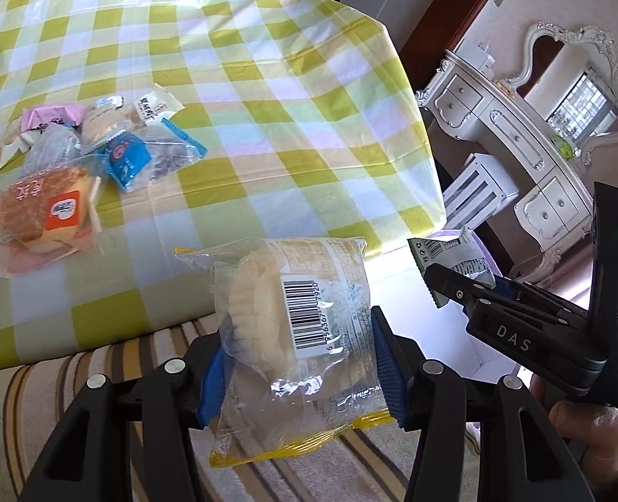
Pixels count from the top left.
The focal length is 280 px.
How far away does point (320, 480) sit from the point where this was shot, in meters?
0.093
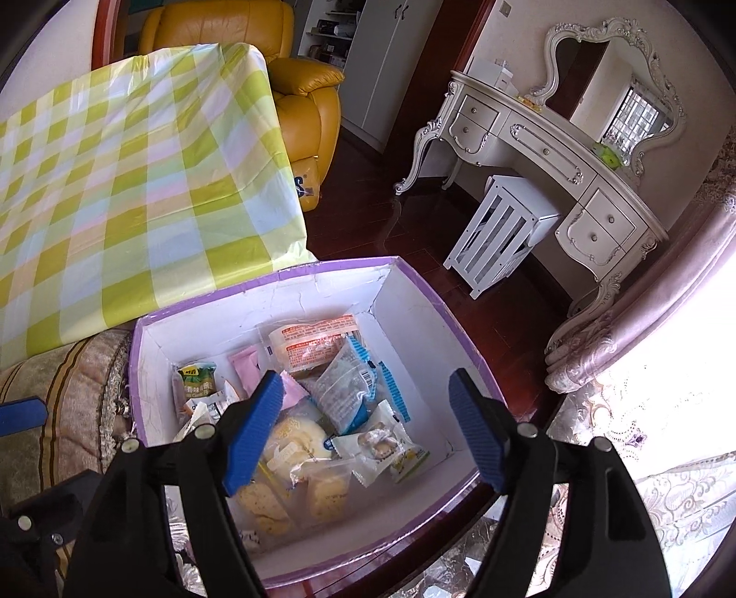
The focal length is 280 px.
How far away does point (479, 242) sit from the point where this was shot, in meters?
1.070
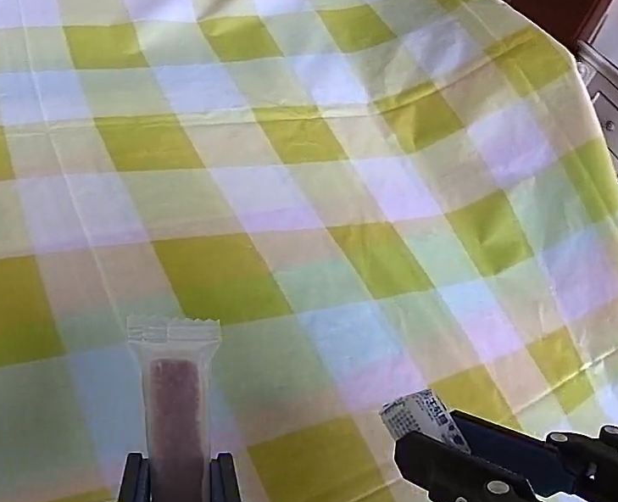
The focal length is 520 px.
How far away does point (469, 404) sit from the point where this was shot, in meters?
0.269
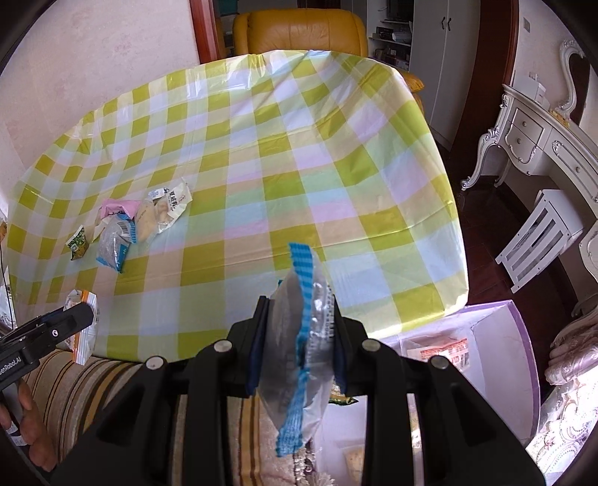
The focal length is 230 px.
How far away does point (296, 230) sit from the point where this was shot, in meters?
0.277
